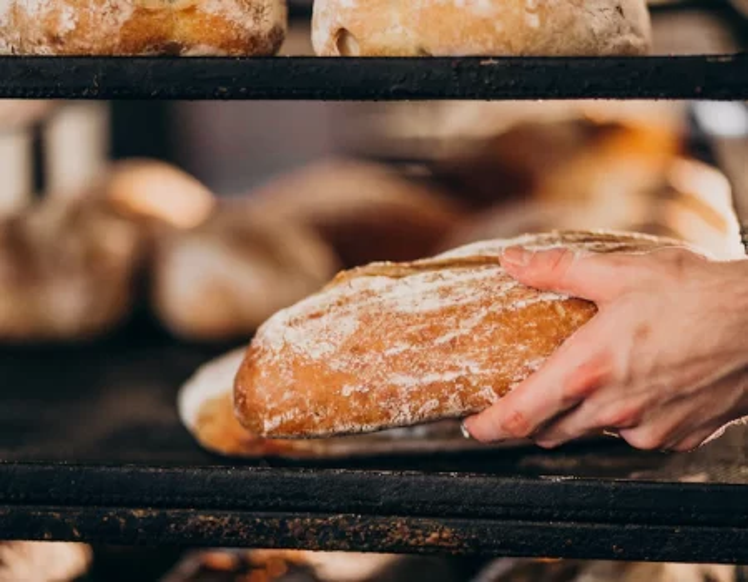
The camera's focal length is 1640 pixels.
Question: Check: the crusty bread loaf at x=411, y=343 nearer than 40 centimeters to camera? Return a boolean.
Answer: false

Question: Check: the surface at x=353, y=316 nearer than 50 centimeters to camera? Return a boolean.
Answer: false

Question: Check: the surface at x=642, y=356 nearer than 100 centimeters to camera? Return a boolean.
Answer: true

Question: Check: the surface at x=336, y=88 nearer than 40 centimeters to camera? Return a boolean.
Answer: false

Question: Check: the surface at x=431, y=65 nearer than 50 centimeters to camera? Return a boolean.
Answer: false

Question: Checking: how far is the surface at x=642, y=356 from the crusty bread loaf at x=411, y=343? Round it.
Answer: 11 centimeters

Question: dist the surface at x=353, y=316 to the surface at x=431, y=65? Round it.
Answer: 15 centimeters

